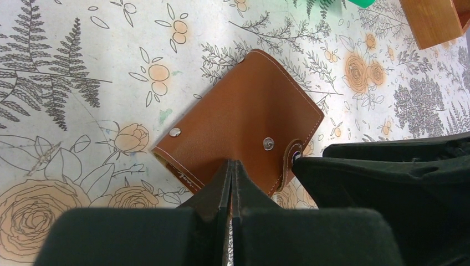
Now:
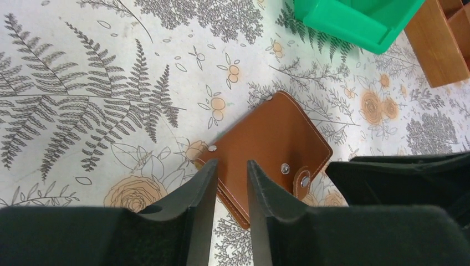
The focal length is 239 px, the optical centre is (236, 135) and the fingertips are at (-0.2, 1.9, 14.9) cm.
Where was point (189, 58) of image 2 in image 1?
[111, 9]
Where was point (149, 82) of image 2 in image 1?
[47, 43]
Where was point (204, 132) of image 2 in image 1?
[141, 111]
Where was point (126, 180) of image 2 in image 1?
[19, 187]
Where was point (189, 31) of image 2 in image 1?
out of view
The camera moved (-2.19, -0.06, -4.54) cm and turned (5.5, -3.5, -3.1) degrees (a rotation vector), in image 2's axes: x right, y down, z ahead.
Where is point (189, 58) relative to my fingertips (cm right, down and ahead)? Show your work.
Match in image 1: (111, 9)
Lens distortion: small
With the camera's turn undone = (111, 9) rotated by (-5.5, 3.5, 3.1) degrees = (140, 34)
Disparity in x = 140 - 189 = -49 px
Pixels from centre = 140 - 236 = -96 px
Depth = (focal length * move right - pixels from centre * move ahead) / disparity = (239 * (-2.19) - (-96) * (-4.54)) / (-49) = (-523.41 - 435.84) / (-49) = -959.25 / (-49) = 19.6 cm
Right of the camera = (x - centre x) * depth / focal length = (189 - 236) * 19.6 / 239 = -3.9 cm
Down from the camera = (y - centre y) * depth / focal length = (58 - 135) * 19.6 / 239 = -6.3 cm
Offset = (right, down, depth) - fingertips = (-3.9, -6.3, 19.6) - (-0.2, 1.9, 14.9) = (-3.7, -8.2, 4.7) cm
Between the fingers? no
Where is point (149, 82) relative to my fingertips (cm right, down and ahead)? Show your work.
Match in image 1: (47, 43)
Lens distortion: small
With the camera's turn undone = (47, 43) rotated by (-5.5, 3.5, 3.1) degrees = (79, 63)
Disparity in x = 79 - 149 = -70 px
Pixels from centre = 79 - 236 = -157 px
Depth = (focal length * move right - pixels from centre * move ahead) / disparity = (239 * (-2.19) - (-157) * (-4.54)) / (-70) = (-523.41 - 712.78) / (-70) = -1236.19 / (-70) = 17.7 cm
Right of the camera = (x - centre x) * depth / focal length = (149 - 236) * 17.7 / 239 = -6.4 cm
Down from the camera = (y - centre y) * depth / focal length = (82 - 135) * 17.7 / 239 = -3.9 cm
Offset = (right, down, depth) - fingertips = (-6.4, -3.9, 17.7) - (-0.2, 1.9, 14.9) = (-6.2, -5.8, 2.8) cm
Between the fingers? no
